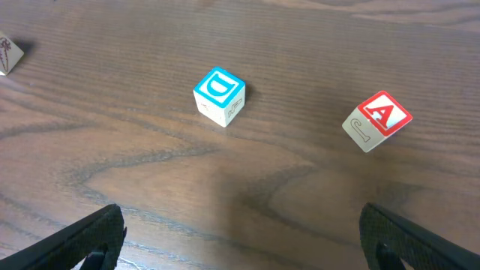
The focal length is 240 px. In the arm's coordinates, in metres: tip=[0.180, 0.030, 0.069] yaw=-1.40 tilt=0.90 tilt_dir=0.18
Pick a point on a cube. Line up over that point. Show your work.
Cube: at (13, 57)
Spot straight below the gripper: (238, 238)
Offset right in the picture ≈ -0.214 m
Offset up in the picture ≈ 0.156 m
Picture right, in the arm's axes = (cos(yaw), sin(yaw)) = (cos(-1.40), sin(-1.40)) = (0.170, -0.985)
Picture up, in the arm's axes = (-sin(yaw), cos(yaw)) = (0.985, 0.170)
Move = offset right × picture right + offset up × picture up = -0.214 × (0.170, -0.985) + 0.156 × (0.985, 0.170) = (0.117, 0.237) m
Target = tip + move = (0.180, 0.030) + (0.117, 0.237) = (0.297, 0.267) m
Distance to move = √(0.117² + 0.237²) = 0.264 m
Lined up before moving (within 0.02 m)? 0.264 ≥ 0.02, so no
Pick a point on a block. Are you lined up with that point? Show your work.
Block: at (379, 117)
Spot straight below the gripper: (238, 238)
Offset right in the picture ≈ 0.100 m
Offset up in the picture ≈ 0.078 m
Picture right, in the arm's axes = (cos(yaw), sin(yaw)) = (cos(-1.40), sin(-1.40)) = (0.170, -0.985)
Picture up, in the arm's axes = (-sin(yaw), cos(yaw)) = (0.985, 0.170)
Move = offset right × picture right + offset up × picture up = 0.100 × (0.170, -0.985) + 0.078 × (0.985, 0.170) = (0.094, -0.085) m
Target = tip + move = (0.180, 0.030) + (0.094, -0.085) = (0.274, -0.055) m
Distance to move = √(0.094² + (-0.085)²) = 0.127 m
Lined up (within 0.02 m)? 0.127 ≥ 0.02, so no
